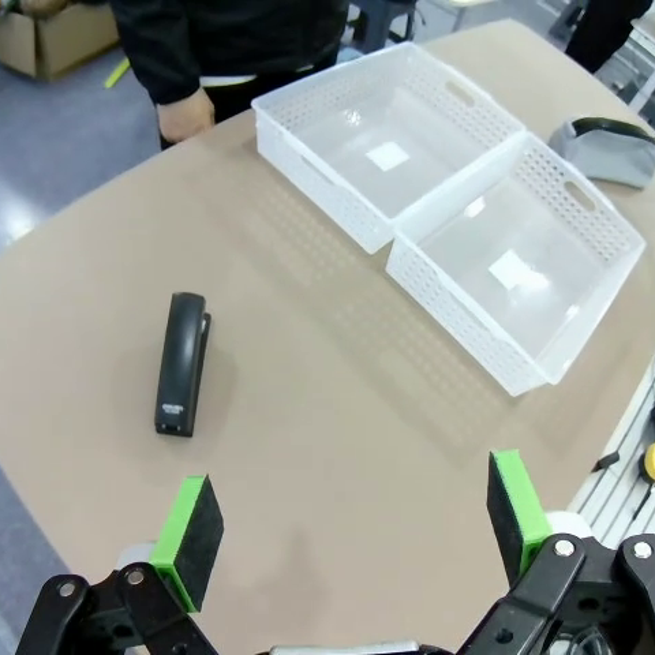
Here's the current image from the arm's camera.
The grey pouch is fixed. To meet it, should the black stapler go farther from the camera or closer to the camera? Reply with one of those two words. farther
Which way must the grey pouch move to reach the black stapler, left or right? left
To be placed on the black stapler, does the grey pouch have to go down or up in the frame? down
